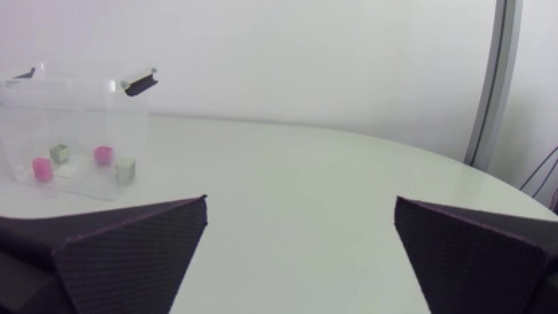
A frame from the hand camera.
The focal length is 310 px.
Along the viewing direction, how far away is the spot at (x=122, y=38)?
70.5 cm
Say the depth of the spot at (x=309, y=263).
33.8 cm
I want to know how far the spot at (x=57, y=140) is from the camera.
35.1 cm
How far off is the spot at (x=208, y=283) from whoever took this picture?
29.5 cm
